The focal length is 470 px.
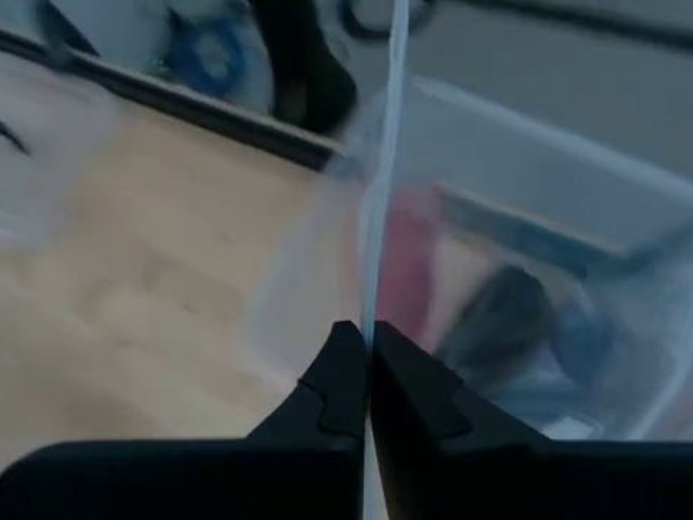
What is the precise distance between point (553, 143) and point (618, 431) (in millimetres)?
240

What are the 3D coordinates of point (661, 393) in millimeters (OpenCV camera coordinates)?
(228, 97, 349)

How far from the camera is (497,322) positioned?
37.5 centimetres

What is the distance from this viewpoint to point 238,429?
37.5 centimetres

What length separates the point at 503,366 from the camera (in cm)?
36.4

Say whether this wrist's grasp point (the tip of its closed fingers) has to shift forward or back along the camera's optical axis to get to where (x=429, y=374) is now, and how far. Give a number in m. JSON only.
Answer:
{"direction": "back", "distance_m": 0.032}

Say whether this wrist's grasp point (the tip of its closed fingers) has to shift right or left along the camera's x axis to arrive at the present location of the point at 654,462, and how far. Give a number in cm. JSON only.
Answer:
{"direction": "right", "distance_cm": 1.9}

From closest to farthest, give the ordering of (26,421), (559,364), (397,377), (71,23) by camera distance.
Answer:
(397,377) < (559,364) < (26,421) < (71,23)

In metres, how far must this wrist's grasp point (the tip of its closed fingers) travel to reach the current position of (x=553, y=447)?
0.07

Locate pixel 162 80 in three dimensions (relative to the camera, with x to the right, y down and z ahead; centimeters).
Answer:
(-19.1, -18.6, 47.5)

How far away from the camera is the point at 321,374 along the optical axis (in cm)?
7.6

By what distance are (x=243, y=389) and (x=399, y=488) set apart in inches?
12.97

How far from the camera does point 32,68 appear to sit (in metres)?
0.51

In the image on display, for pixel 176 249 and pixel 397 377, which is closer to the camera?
pixel 397 377

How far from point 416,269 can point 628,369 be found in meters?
0.17

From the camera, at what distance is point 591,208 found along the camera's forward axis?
402mm

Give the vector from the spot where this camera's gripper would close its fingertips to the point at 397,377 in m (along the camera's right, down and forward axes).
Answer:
(0.004, 0.000, -0.033)

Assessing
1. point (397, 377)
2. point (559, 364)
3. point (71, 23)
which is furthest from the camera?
point (71, 23)

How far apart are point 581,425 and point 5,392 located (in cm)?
48.6

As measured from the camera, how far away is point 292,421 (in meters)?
0.06

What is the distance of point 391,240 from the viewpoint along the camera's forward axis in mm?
402

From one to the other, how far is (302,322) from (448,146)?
20.6cm

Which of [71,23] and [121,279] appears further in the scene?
[71,23]

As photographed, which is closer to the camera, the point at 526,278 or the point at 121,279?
the point at 526,278

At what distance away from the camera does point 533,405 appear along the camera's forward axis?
35.4 cm

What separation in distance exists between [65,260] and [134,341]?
0.12 meters

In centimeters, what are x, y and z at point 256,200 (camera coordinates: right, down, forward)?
(-8.5, -5.6, 43.5)
